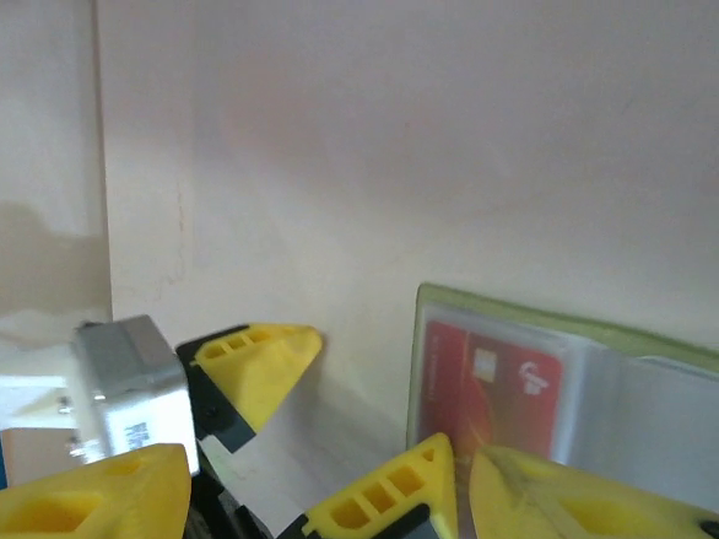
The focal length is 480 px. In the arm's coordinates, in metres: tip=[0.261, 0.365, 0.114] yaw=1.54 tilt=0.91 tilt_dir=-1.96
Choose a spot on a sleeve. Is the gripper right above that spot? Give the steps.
Sleeve: at (492, 386)
Where the gripper would land: (553, 368)
Error right in the picture ≈ -0.021 m
Error up in the picture ≈ -0.013 m
Picture right, in the arm's axes = (cos(yaw), sin(yaw)) = (cos(1.54), sin(1.54)) = (0.031, 1.000)
Picture up, in the arm's axes = (-sin(yaw), cos(yaw)) = (-1.000, 0.031)
Move = error right · picture right + error up · picture up = -0.021 · (0.031, 1.000) + (-0.013) · (-1.000, 0.031) = (0.012, -0.021) m
Goal = tip + move = (0.261, 0.365) + (0.012, -0.021) = (0.273, 0.344) m
Distance to move = √(0.012² + (-0.021)²) = 0.024 m
Lined up (within 0.02 m)? 0.024 ≥ 0.02, so no
